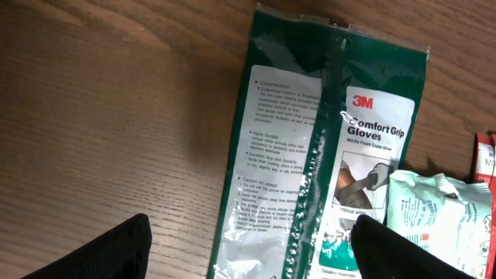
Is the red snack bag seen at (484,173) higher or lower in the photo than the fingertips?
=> Higher.
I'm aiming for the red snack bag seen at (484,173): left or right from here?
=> Right.
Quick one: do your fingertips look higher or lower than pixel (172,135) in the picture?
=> Lower.
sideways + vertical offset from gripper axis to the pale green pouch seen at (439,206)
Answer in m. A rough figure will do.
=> 0.14 metres to the right / 0.05 metres down.
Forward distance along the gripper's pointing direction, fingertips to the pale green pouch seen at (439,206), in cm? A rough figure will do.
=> 7 centimetres.
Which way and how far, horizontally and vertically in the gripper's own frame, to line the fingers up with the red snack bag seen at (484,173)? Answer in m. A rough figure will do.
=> 0.19 metres to the right / 0.04 metres down.
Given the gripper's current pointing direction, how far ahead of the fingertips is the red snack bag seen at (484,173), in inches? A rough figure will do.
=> 4 inches.
